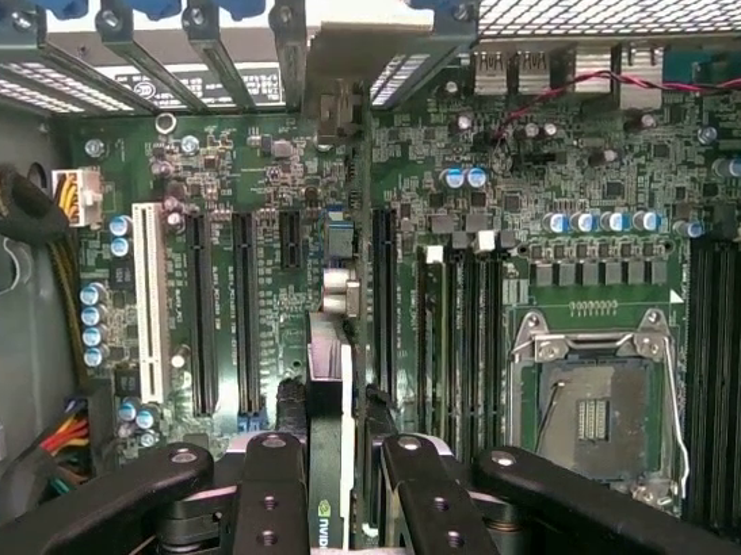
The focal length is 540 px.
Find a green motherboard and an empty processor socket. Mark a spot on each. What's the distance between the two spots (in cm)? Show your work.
Green motherboard: pixel (511, 178), depth ≈ 23.5 cm
Empty processor socket: pixel (589, 408), depth ≈ 24.2 cm
Offset in the image plane ≈ 11.2 cm
Depth offset = 24.2 − 23.5 = 0.7 cm
Distance = √(offset in the image plane² + depth offset²) = √(11.2² + 0.7²) = 11.2 cm
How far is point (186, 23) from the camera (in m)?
0.123
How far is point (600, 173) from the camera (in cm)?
23.6
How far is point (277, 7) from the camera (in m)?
0.123
